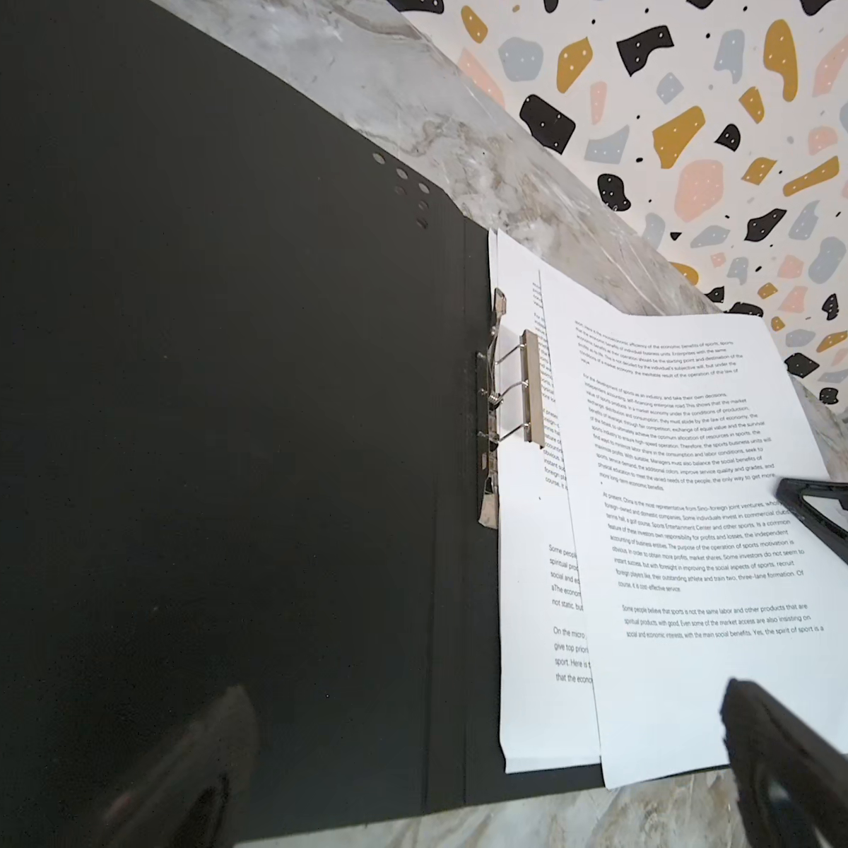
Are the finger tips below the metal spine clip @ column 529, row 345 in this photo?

yes

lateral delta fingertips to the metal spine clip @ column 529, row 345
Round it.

right by 3 centimetres

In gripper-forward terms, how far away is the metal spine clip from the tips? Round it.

around 21 centimetres

